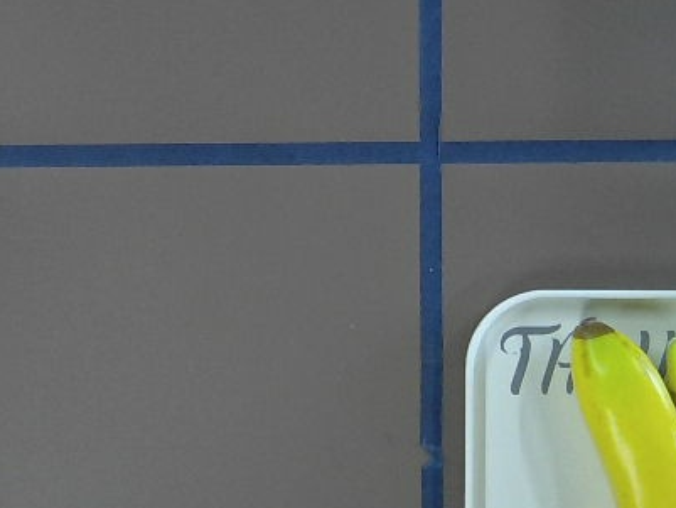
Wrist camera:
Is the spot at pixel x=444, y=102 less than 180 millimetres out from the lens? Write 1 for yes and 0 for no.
0
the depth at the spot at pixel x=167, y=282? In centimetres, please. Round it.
Approximately 35 centimetres.
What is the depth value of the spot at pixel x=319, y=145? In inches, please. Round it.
It's 14 inches away.
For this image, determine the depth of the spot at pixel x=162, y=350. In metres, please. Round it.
That's 0.35 metres.
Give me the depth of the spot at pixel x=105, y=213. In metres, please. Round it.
It's roughly 0.35 metres from the lens.
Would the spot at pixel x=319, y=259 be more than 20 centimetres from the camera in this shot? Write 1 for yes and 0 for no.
1
